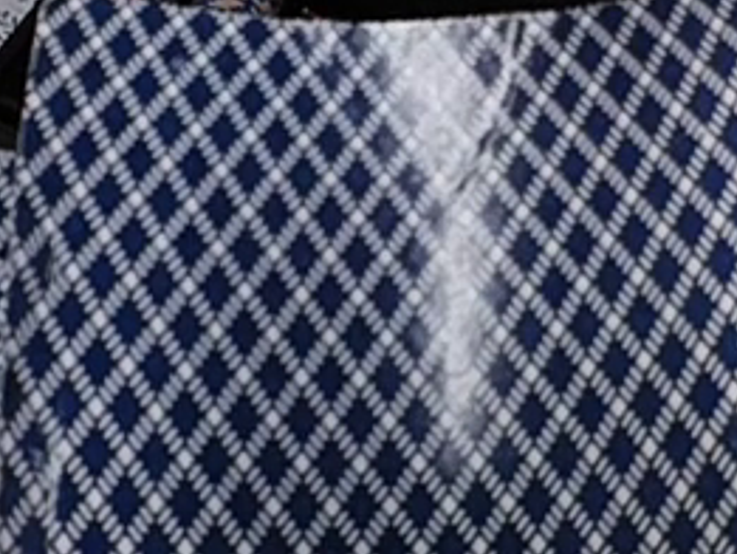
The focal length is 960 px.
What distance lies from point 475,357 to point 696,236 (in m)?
0.019

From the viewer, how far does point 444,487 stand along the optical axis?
0.063 m

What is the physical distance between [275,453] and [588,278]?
0.083 ft

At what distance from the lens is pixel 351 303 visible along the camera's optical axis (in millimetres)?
66

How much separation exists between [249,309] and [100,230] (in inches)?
0.48

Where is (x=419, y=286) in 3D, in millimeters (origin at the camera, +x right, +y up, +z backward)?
(4, -1, -67)

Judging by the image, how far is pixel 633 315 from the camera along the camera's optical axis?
2.62 inches

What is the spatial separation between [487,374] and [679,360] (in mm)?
14

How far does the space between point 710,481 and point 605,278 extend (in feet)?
0.054

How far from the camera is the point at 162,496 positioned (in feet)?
0.201

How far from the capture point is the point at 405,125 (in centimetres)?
7.1

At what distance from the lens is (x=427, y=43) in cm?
7.4

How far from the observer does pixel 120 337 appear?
0.064 meters

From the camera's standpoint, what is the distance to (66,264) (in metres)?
0.065

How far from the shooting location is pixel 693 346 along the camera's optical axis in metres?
0.065

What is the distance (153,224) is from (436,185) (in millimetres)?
21

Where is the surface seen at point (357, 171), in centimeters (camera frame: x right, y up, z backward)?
(-0.1, 0.8, -7.0)

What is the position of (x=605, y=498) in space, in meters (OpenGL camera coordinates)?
(0.016, -0.015, -0.062)
